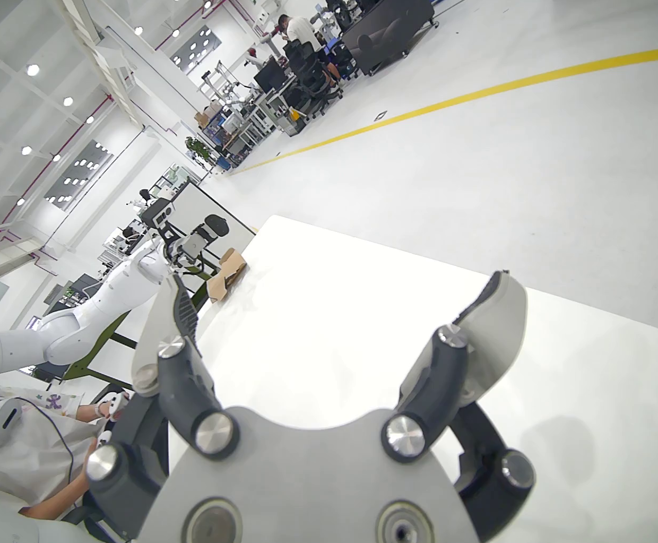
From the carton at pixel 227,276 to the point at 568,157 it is 1.36 m.
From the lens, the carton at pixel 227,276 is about 0.76 m away.
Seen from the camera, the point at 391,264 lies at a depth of 0.40 m.
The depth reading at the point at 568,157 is 0.93 m.
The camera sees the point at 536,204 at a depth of 0.93 m.
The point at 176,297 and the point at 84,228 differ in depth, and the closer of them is the point at 176,297.
